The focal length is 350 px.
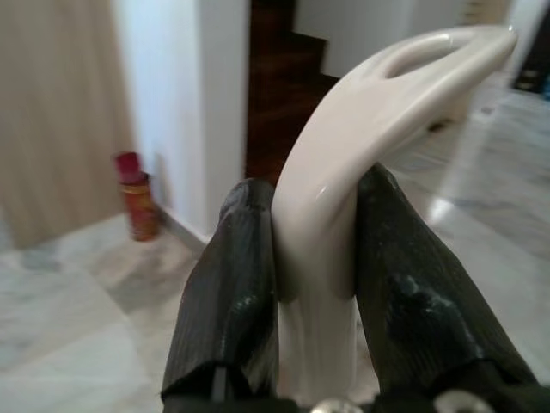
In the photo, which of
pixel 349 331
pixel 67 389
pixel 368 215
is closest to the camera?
pixel 368 215

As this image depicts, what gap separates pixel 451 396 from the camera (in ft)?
0.258

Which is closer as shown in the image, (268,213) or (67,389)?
(268,213)

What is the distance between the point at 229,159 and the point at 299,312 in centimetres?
94.5

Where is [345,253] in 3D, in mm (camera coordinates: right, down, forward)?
(15, 11, 73)

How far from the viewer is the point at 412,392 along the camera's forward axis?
3.40 inches

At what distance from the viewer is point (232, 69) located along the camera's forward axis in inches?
34.69

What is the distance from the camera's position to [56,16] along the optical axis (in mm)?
920

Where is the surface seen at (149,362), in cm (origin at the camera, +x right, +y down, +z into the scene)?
(-31.1, 40.3, 86.5)

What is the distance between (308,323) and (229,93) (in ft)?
2.905

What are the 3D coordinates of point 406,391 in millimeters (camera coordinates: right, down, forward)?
(33, 48, 87)

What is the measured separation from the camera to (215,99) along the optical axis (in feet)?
2.898

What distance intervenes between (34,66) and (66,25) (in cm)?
14.1

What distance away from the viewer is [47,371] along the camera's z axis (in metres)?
0.838

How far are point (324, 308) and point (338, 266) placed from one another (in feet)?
0.043

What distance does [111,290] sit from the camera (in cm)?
103.3

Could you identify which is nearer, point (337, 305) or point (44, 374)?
point (337, 305)

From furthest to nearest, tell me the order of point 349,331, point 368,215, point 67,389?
point 67,389
point 349,331
point 368,215

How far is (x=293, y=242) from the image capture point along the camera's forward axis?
70 millimetres

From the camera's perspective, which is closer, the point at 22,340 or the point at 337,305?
the point at 337,305

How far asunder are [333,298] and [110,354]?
973 millimetres

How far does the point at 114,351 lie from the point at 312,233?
0.986 m

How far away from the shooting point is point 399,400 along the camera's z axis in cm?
9.0
